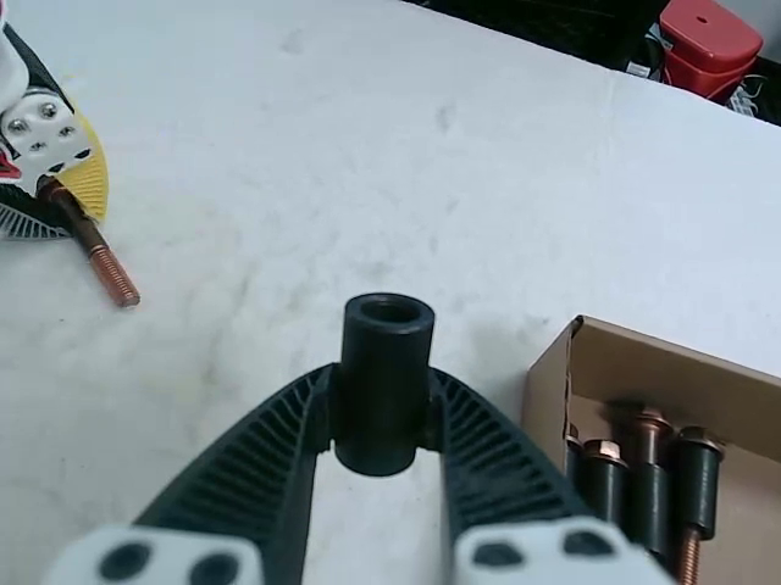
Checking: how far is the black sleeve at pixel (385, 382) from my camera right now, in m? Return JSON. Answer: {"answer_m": 0.121}
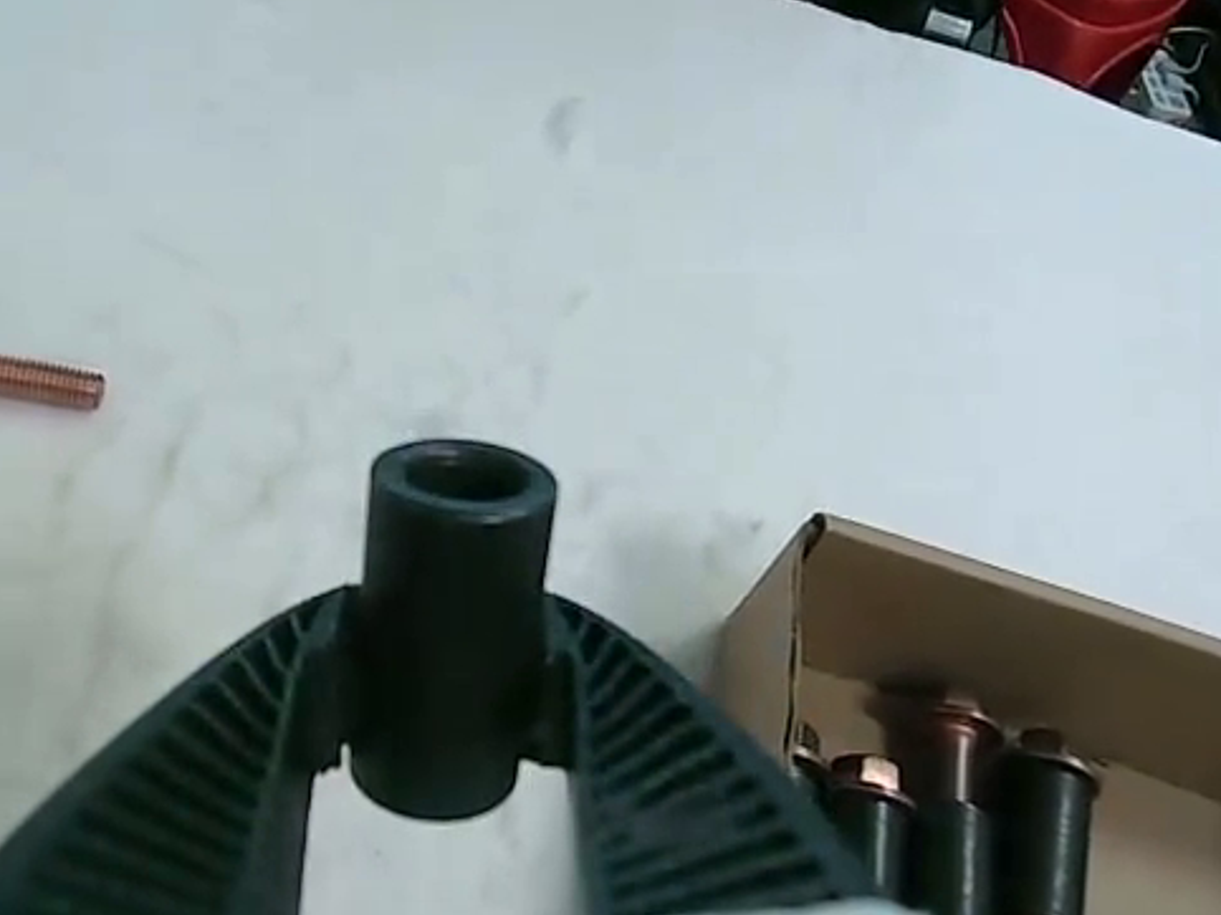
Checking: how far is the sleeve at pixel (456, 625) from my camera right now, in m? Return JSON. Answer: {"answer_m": 0.121}
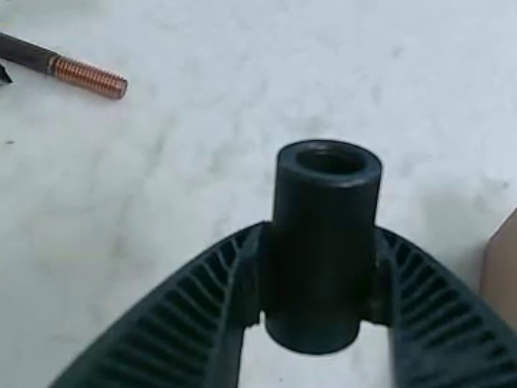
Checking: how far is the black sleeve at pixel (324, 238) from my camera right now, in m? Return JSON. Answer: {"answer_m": 0.122}
